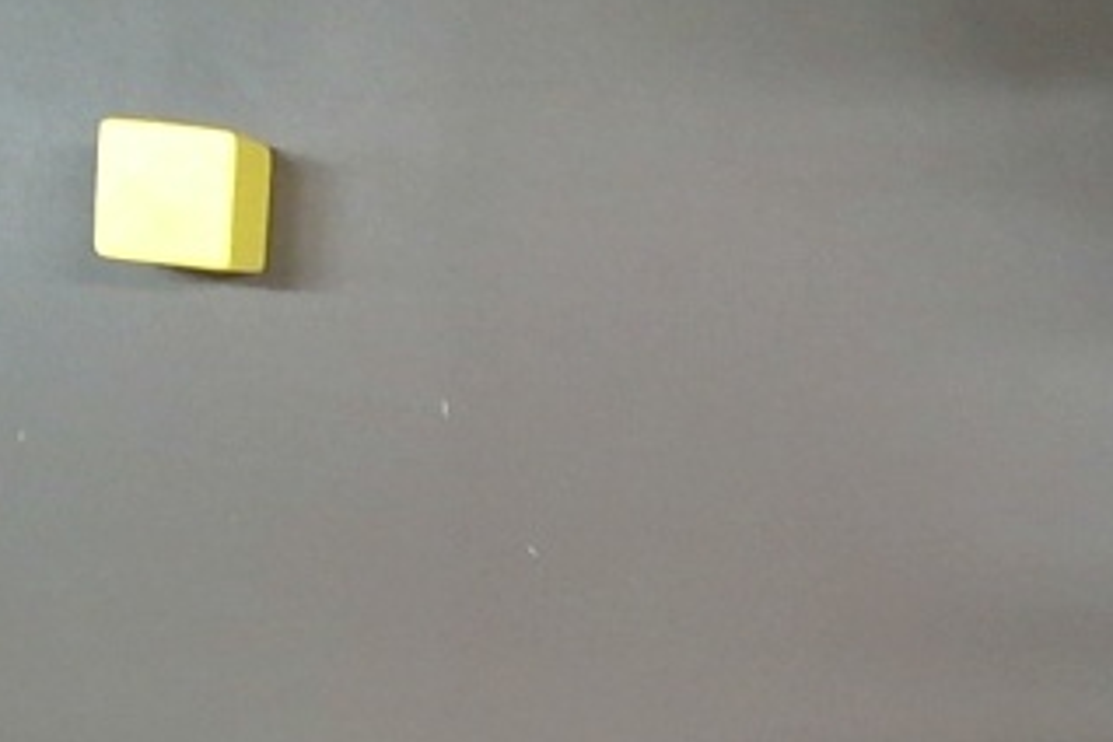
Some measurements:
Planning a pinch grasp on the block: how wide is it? 6.2 cm.
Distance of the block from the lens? 48.3 cm.
